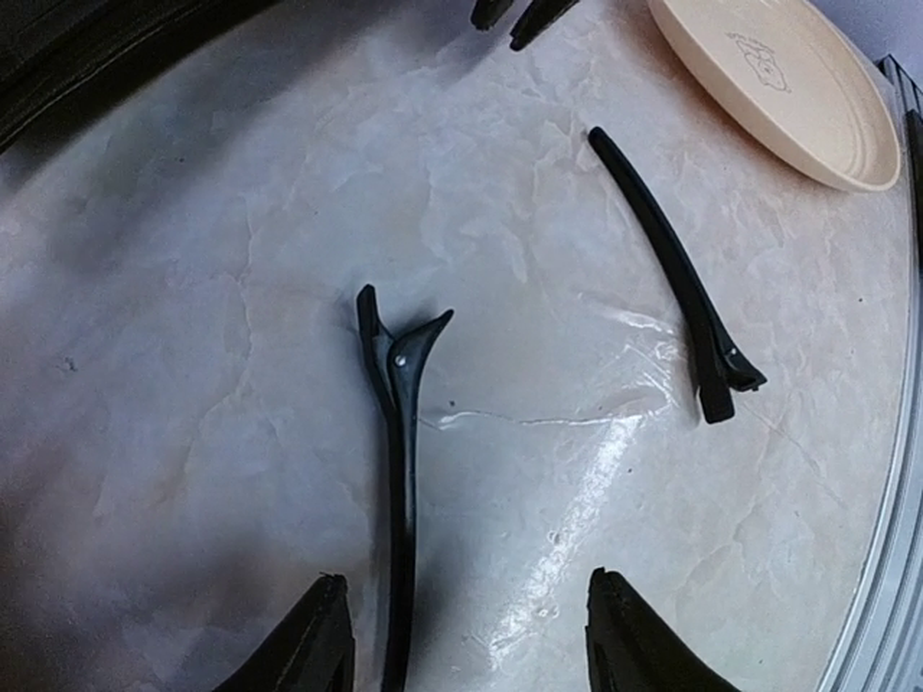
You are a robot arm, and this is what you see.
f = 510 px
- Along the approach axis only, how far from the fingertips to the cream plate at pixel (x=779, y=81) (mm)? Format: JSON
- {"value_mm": 216}
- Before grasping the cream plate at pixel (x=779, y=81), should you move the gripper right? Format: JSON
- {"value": true}
